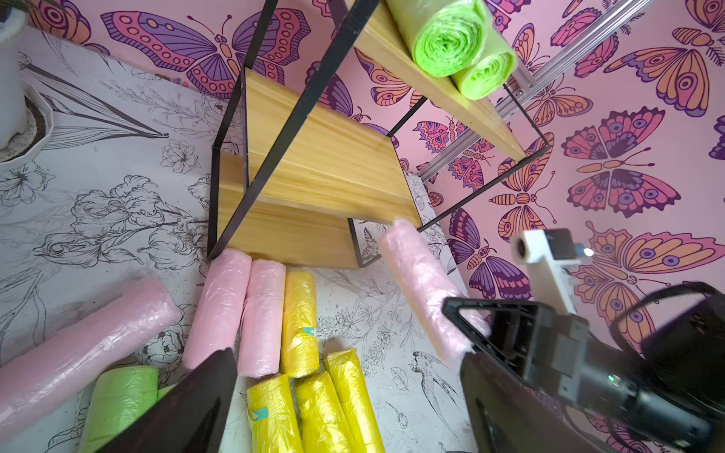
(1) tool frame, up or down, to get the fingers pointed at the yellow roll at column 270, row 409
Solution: Down.
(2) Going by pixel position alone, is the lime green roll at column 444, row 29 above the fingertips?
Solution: Yes.
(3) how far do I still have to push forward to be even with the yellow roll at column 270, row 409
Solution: 4.2 inches.
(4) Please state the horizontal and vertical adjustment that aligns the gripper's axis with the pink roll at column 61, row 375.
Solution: Left by 9.7 inches, down by 4.7 inches.
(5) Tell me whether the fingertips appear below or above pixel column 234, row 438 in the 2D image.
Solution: Above.
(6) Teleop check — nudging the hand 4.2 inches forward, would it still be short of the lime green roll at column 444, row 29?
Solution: Yes.
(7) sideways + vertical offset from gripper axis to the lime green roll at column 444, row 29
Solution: Right by 2.6 inches, up by 4.7 inches.
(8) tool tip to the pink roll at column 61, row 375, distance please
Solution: 11.2 inches.
